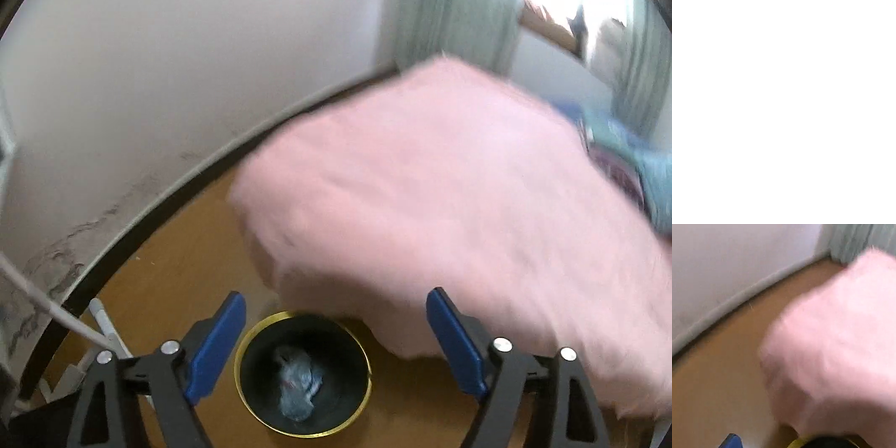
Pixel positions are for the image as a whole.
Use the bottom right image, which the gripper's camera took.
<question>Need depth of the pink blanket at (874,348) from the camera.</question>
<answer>Roughly 59.1 cm</answer>
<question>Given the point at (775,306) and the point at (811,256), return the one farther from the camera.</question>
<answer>The point at (811,256)</answer>
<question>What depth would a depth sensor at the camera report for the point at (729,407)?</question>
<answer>Roughly 83.7 cm</answer>
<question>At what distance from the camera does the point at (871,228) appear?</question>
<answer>Roughly 227.2 cm</answer>
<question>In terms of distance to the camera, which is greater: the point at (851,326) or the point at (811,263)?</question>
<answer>The point at (811,263)</answer>
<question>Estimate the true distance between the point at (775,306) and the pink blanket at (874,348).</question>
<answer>Roughly 102.8 cm</answer>
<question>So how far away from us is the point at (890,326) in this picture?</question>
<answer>Roughly 72.6 cm</answer>
